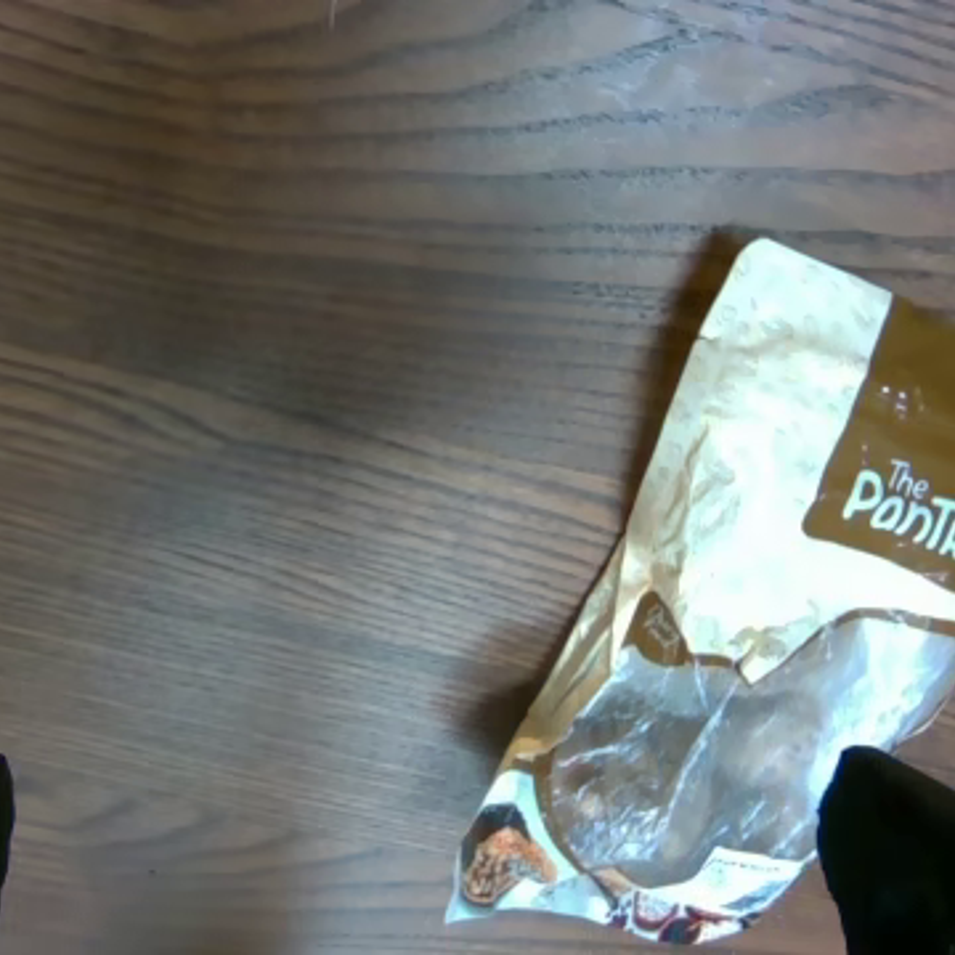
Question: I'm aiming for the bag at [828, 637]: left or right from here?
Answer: right

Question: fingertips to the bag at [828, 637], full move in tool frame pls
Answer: right by 12.3 cm, down by 7.9 cm, forward by 13.4 cm

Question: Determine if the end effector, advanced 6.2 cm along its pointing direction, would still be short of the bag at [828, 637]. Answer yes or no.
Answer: yes

